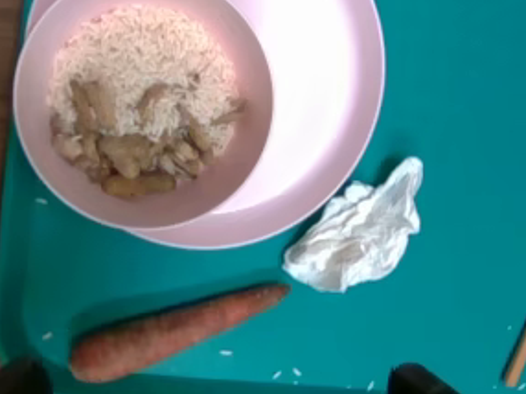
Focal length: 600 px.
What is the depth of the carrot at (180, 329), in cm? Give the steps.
Actual span ~ 12.4 cm
Opposite edges: (70, 367), (284, 295)
Span in the image = sqrt((284 - 70)**2 + (367 - 295)**2) = 226 px
Depth = focal length * actual span / span in the image = 600 * 12.4 / 226 = 32.9 cm
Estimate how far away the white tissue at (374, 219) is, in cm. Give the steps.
Actual span ~ 9.1 cm
Opposite edges: (316, 288), (422, 163)
Span in the image = sqrt((422 - 316)**2 + (288 - 163)**2) = 164 px
Depth = focal length * actual span / span in the image = 600 * 9.1 / 164 = 33.3 cm
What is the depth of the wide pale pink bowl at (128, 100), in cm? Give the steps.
Actual span ~ 12.1 cm
Opposite edges: (13, 100), (273, 100)
Span in the image = 273 - 13 = 260 px
Depth = focal length * actual span / span in the image = 600 * 12.1 / 260 = 27.9 cm
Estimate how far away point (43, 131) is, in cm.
29.2
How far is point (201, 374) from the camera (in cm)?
35.1
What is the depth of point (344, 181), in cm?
32.5
